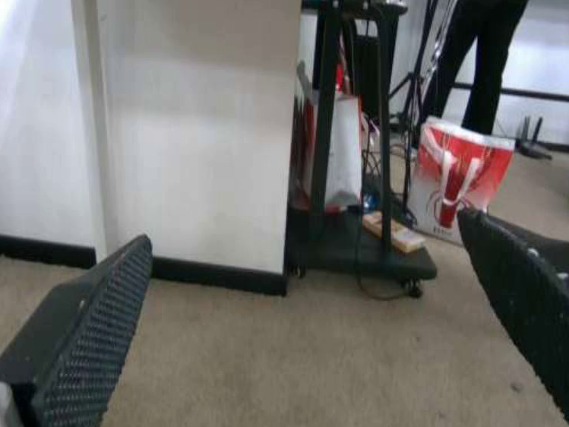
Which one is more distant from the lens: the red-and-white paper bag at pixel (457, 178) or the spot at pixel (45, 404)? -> red-and-white paper bag at pixel (457, 178)
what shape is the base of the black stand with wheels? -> it's a flat, roughly rectangular platform with rounded corners.
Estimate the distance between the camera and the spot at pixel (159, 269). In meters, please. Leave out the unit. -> 0.956
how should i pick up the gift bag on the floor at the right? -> grip it gently by its handles at the top and lift straight up so it doesn't tear or tip over.
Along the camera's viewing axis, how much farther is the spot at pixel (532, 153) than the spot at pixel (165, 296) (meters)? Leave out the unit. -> 1.758
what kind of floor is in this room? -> it's a beige carpeted floor.
